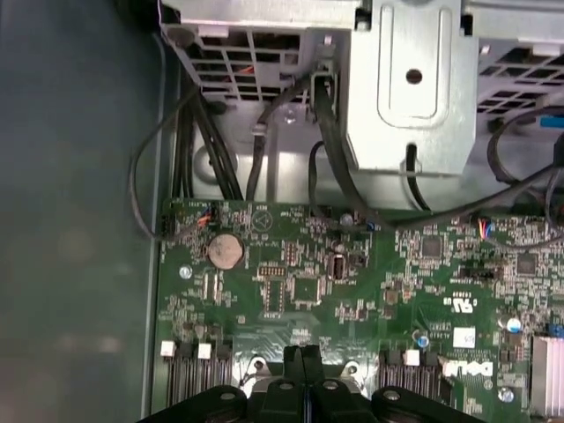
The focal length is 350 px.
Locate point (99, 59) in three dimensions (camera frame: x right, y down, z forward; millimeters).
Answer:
(-73, -63, 139)

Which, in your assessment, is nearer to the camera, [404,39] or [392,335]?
[404,39]

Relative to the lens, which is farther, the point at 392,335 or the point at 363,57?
the point at 392,335

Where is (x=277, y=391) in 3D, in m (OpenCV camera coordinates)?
(-0.001, 0.051, 0.102)

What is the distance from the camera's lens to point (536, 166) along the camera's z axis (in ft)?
0.73

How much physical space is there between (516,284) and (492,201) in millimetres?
56

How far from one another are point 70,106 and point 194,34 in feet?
0.18

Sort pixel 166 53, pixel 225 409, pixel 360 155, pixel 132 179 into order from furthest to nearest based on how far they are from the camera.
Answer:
pixel 166 53
pixel 132 179
pixel 360 155
pixel 225 409

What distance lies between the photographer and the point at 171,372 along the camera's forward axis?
0.667 feet

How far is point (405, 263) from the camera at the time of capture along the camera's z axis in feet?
0.69

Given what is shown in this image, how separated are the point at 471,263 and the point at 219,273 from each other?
0.15m

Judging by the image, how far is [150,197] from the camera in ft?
0.65

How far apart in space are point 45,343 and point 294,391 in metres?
0.08

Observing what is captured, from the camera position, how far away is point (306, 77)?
0.574 feet

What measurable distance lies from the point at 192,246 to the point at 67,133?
0.336 ft

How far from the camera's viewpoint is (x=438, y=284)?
0.21 m

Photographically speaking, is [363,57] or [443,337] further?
[443,337]

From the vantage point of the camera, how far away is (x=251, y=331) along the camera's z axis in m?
0.21

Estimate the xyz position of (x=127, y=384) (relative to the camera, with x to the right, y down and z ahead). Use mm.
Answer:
(-80, 88, 180)

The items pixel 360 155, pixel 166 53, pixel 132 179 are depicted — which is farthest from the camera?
pixel 166 53

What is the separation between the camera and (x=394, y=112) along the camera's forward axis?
129 mm

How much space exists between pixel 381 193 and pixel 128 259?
15.4 centimetres

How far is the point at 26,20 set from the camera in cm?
10.2
